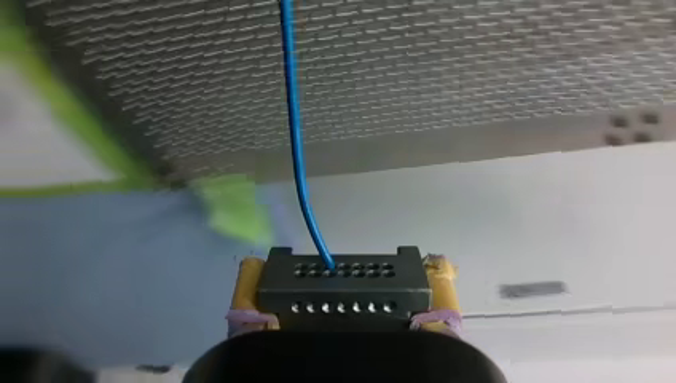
Of the surface at x=67, y=209 and the surface at x=383, y=109, the camera is closer to the surface at x=383, y=109.
Along the camera's viewing axis, the surface at x=99, y=42 is 39.6cm out.
The surface at x=40, y=152 is at a depth of 51.7cm.
Taking depth into account, the surface at x=426, y=64 and the surface at x=112, y=83 are 28.7cm apart.
When the surface at x=415, y=168 and the surface at x=112, y=83 are compared by camera distance, the farther is the surface at x=415, y=168.
The surface at x=426, y=64 appears at a camera distance of 42.8cm.
The surface at x=67, y=209 lies at a distance from the surface at x=40, y=152 of about 13.5cm.
